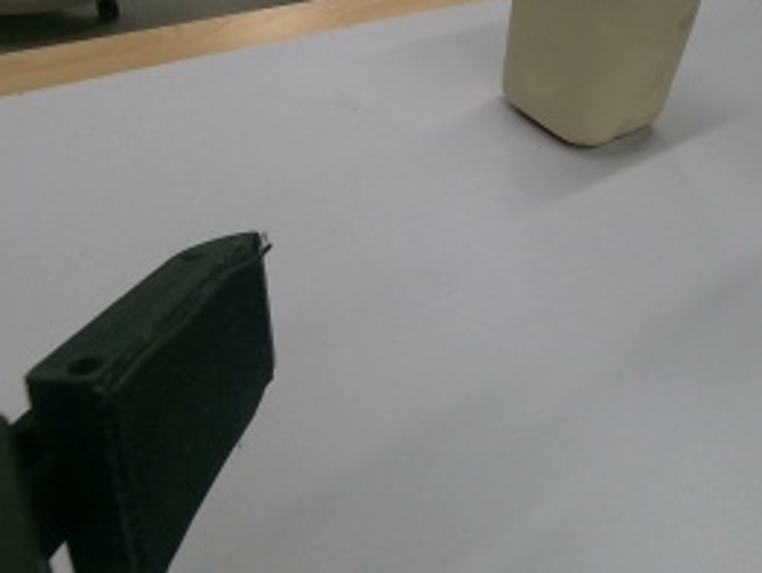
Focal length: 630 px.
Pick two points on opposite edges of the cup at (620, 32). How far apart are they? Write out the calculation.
Actual span ≈ 9.5 cm
Edges: (514, 0), (680, 51)
Span in pixels = √((680 - 514)² + (51 - 0)²) = 174 px
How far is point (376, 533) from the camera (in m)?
0.191
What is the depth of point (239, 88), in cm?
37.2
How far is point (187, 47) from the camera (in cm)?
44.0
